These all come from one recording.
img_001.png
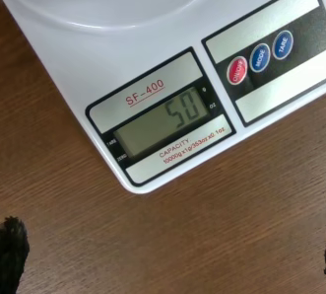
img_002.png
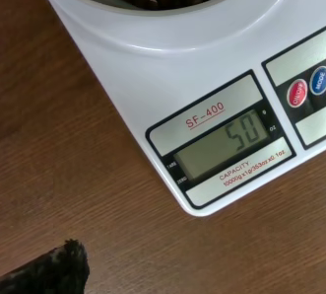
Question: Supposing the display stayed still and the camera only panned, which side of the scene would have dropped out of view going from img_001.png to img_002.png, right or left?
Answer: Right

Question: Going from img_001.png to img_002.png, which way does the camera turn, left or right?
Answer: Left

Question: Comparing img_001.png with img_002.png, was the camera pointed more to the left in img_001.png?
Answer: No

